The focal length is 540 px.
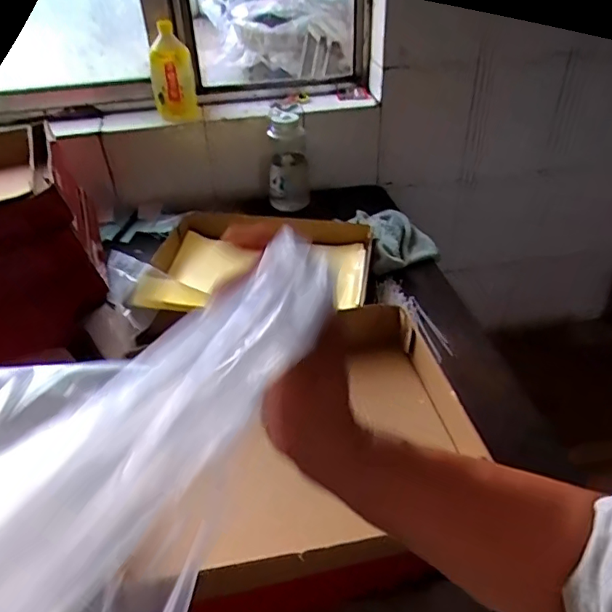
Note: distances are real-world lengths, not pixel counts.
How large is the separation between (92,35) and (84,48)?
0.126ft

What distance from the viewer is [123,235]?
54.04 inches

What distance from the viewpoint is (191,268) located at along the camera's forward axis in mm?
1343

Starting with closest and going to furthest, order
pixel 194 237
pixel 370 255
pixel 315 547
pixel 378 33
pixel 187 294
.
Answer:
pixel 315 547, pixel 187 294, pixel 370 255, pixel 194 237, pixel 378 33

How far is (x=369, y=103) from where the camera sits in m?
1.544

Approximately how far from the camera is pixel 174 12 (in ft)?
4.556

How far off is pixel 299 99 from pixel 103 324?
89.4 cm

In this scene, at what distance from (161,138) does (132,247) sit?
295 millimetres

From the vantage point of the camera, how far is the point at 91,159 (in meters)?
1.382

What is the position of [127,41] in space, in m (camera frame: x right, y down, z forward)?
(-0.441, -0.653, 1.324)

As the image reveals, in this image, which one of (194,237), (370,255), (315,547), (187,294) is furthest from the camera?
(194,237)

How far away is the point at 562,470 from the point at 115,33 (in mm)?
1560

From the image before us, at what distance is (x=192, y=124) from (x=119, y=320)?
611 mm

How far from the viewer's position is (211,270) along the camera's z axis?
4.342ft

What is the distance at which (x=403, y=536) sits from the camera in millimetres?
331

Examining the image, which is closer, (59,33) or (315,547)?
(315,547)

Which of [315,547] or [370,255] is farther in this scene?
[370,255]

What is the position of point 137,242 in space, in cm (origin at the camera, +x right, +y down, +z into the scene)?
(-42.7, -16.1, 135.3)

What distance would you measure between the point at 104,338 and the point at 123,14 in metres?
0.820

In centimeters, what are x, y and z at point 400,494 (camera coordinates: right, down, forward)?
(5.6, 11.2, 31.7)

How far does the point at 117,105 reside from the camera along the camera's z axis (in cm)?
141.9

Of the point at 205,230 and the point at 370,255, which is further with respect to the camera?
the point at 205,230

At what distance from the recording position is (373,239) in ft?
3.859
